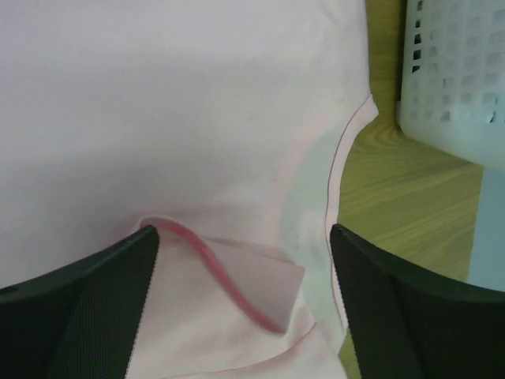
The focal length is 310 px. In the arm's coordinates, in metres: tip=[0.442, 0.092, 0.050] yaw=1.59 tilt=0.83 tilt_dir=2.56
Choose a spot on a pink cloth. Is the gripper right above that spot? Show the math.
Pink cloth: pixel (195, 118)
Where the gripper would land: (211, 214)
Error right in the picture ≈ -0.008 m
Error up in the picture ≈ 0.053 m
Picture right, in the arm's axes = (cos(yaw), sin(yaw)) = (cos(1.59), sin(1.59)) = (-0.019, 1.000)
Picture up, in the arm's axes = (-sin(yaw), cos(yaw)) = (-1.000, -0.019)
Move = error right × picture right + error up × picture up = -0.008 × (-0.019, 1.000) + 0.053 × (-1.000, -0.019) = (-0.053, -0.009) m
Goal = tip + move = (0.442, 0.092) + (-0.053, -0.009) = (0.389, 0.083) m
Distance to move = √((-0.053)² + (-0.009)²) = 0.054 m
Lined up (within 0.02 m)? 0.054 ≥ 0.02, so no
